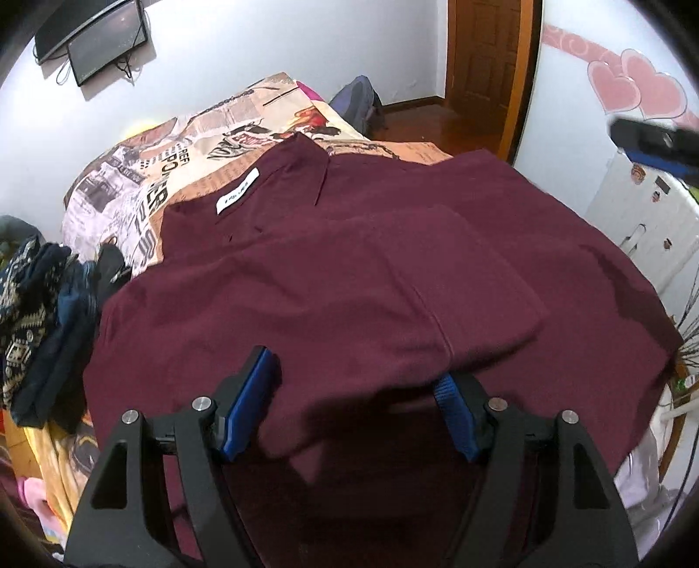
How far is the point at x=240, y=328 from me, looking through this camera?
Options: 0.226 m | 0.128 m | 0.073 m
0.128 m
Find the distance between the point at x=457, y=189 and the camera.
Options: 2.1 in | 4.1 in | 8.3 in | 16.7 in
8.3 in
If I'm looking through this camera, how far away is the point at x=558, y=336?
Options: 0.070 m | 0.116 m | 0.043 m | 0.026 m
0.116 m
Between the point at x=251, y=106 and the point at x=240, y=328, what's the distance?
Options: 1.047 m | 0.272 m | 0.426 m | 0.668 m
0.668 m
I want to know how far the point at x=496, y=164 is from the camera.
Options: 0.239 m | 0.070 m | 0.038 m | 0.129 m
0.239 m
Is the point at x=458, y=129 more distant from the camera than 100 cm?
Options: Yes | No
Yes
